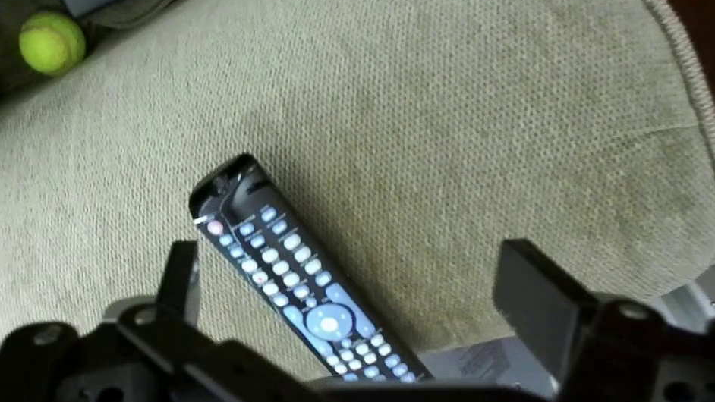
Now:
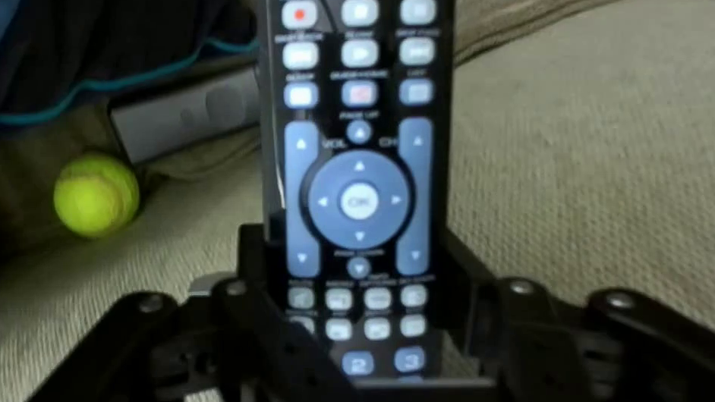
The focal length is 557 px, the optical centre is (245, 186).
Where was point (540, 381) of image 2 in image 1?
on the gripper
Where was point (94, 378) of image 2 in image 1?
on the gripper
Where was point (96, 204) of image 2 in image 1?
[49, 48]
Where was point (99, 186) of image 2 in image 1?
[50, 35]
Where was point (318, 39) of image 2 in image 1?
out of view
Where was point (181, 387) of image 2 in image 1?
on the gripper
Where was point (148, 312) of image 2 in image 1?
on the gripper
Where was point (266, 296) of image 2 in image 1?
on the gripper
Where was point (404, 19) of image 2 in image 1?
out of view
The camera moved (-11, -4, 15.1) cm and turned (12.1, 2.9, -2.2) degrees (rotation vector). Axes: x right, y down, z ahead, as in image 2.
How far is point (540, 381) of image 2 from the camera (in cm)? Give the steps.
In image 1: it moves with the camera, so can't triangulate
Depth ~ 8.8 cm
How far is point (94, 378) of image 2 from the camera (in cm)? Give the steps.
In image 1: it moves with the camera, so can't triangulate
Depth ~ 9.5 cm
